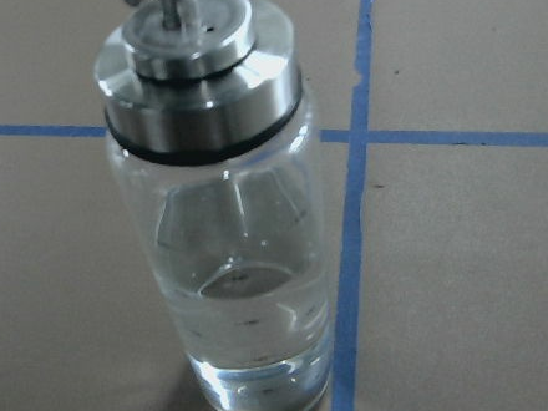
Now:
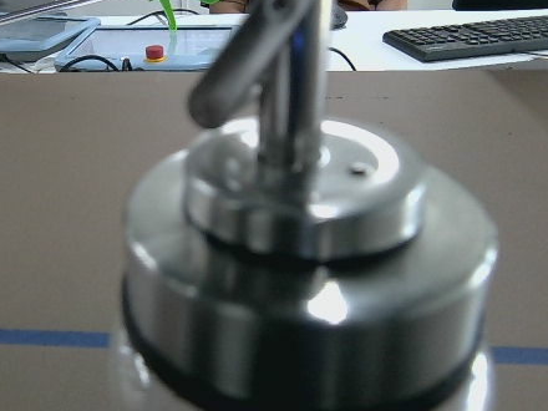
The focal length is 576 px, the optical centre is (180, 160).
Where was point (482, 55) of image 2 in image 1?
out of view
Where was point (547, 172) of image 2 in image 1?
out of view
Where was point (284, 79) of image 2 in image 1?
out of view
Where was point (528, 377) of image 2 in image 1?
[527, 157]
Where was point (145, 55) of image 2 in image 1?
out of view
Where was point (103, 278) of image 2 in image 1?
hidden
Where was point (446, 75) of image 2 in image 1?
out of view
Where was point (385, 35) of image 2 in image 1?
out of view
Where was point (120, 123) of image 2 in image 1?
out of view
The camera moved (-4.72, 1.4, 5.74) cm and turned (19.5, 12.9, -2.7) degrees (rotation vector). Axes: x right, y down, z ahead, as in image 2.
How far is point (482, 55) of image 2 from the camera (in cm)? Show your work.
In image 1: out of view, so can't triangulate
Depth by eye ≈ 95.9 cm
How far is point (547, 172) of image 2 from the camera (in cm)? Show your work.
In image 1: out of view, so can't triangulate
Depth by eye ≈ 41.8 cm
